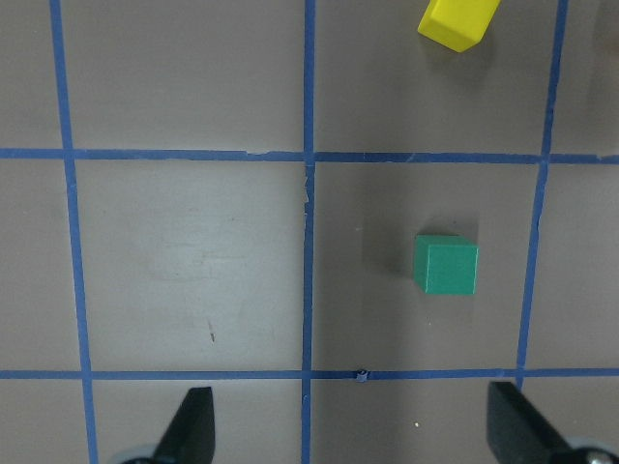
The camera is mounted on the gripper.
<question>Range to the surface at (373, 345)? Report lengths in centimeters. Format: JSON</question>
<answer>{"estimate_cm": 49.3}</answer>
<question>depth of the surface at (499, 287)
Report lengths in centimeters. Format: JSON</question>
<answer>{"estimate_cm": 48.5}</answer>
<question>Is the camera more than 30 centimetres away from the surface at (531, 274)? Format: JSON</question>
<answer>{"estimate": true}</answer>
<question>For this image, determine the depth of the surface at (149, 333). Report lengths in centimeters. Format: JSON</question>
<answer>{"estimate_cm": 48.3}</answer>
